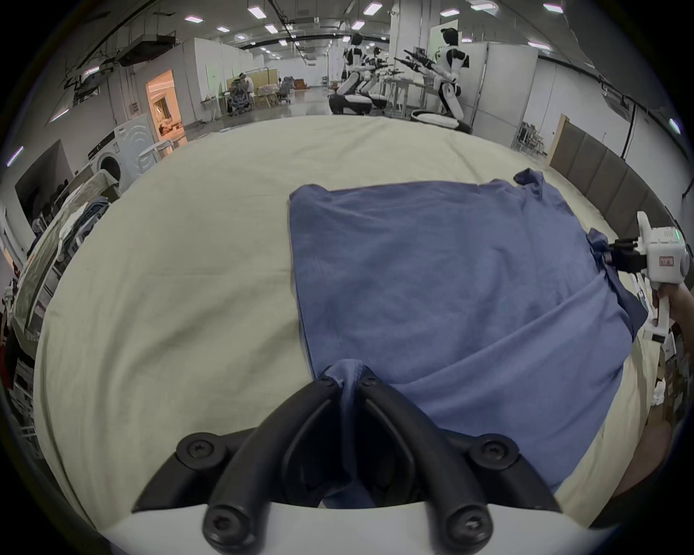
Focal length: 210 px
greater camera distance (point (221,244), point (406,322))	Point (221,244).
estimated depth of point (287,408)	0.085 m.
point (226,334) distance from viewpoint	0.118 m.
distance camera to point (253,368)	0.106 m.
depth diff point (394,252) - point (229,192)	-0.072 m.
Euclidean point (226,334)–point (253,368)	0.031 m.
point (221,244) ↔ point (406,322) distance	0.174 m.
